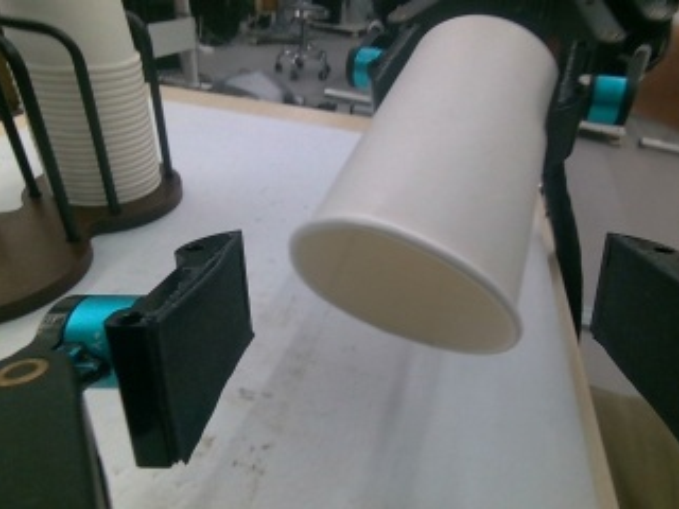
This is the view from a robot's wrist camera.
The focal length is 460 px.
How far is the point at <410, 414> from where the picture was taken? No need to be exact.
Looks like 0.22 meters.

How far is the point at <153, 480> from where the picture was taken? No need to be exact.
Looks like 0.19 meters.

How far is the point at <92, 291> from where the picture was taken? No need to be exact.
Looks like 0.28 meters.

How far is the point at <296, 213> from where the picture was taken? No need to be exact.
Looks like 0.38 meters.

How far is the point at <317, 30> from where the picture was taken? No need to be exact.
Looks like 4.50 meters.

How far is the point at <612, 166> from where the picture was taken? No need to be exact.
Looks like 2.47 meters.

